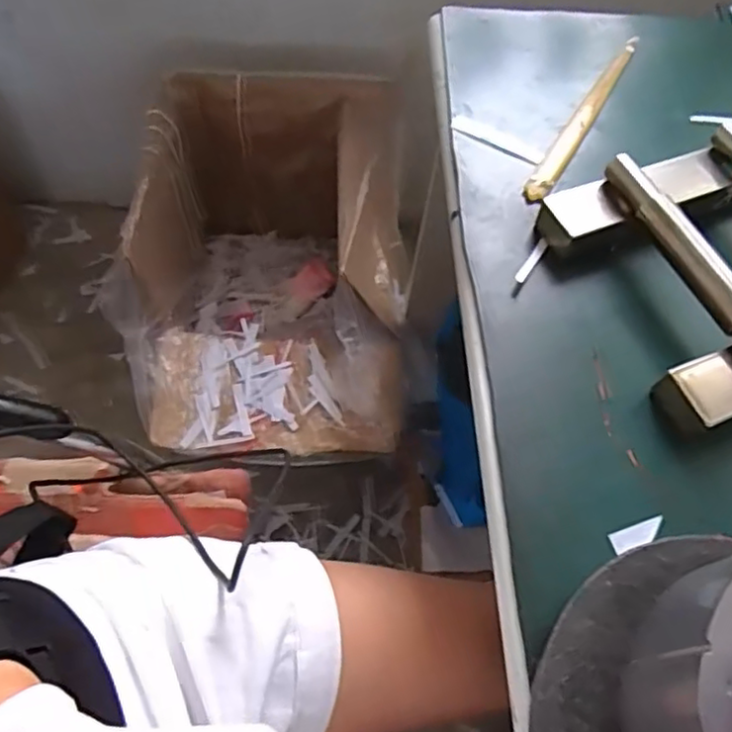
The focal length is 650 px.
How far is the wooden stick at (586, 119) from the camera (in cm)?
51.1
